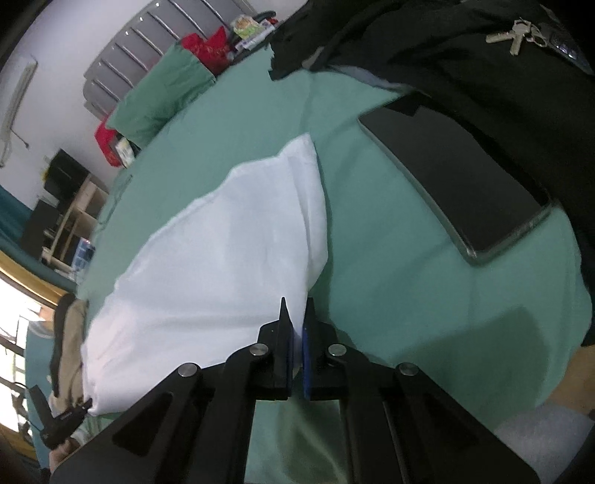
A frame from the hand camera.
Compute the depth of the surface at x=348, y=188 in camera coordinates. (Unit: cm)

16.2 cm.

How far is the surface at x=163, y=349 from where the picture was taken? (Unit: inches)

6.0 in.

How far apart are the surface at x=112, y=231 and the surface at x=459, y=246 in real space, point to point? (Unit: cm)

80.8 cm.

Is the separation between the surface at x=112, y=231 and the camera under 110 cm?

Yes.

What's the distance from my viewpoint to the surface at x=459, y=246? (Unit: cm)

10.0 cm.

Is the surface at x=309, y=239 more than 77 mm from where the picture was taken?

Yes.

